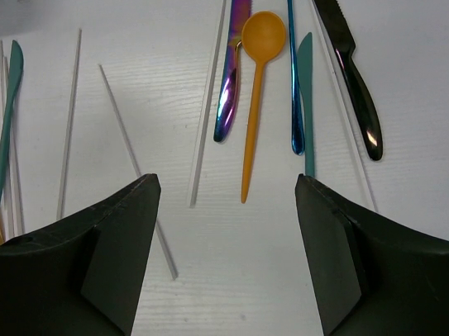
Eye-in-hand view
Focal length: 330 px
Input: how much left or right till im lined up with the orange spoon
Options: right 3.4 cm | left 3.4 cm
Output: right 3.4 cm
Input: Does the black knife at pixel column 336, row 24 lie on the left-hand or right-hand side of the gripper?
Options: left | right
Output: right
Input: From the jaws, how far left or right is the teal knife at pixel column 16, row 59?
Options: right 24.0 cm | left 24.0 cm
Output: left 24.0 cm
